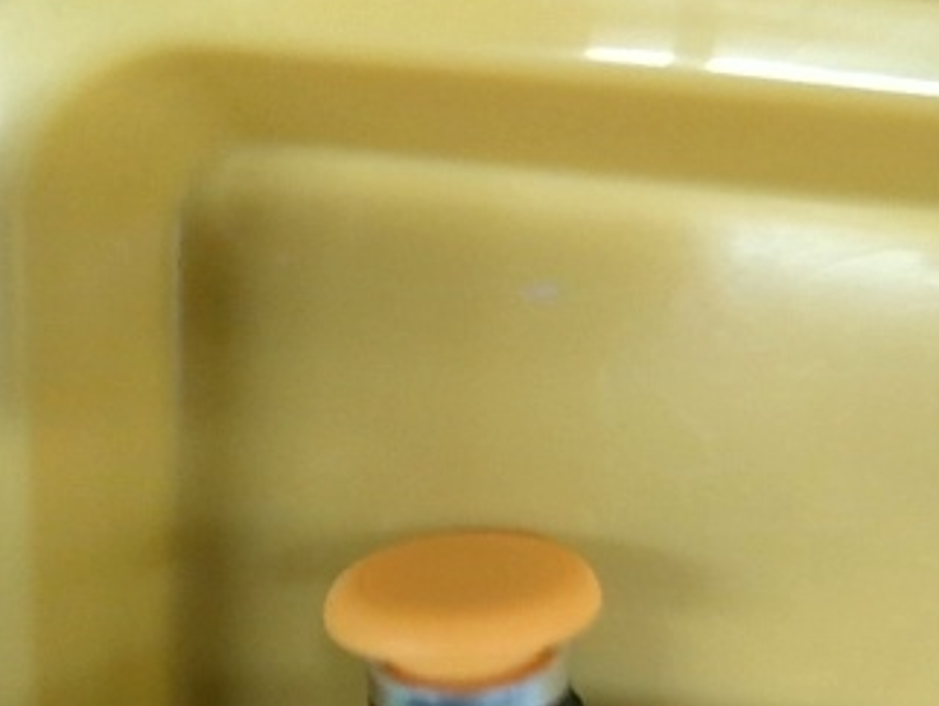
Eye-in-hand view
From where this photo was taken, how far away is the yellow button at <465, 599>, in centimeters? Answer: Depth: 16 cm.
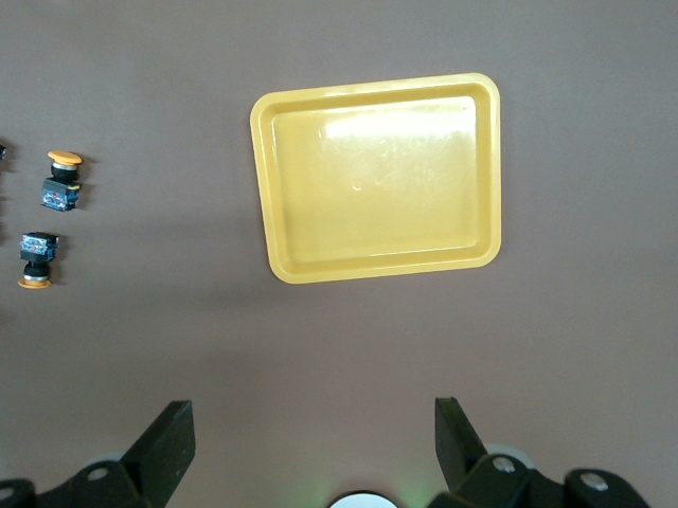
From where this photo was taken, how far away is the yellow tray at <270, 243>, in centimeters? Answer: Depth: 59 cm.
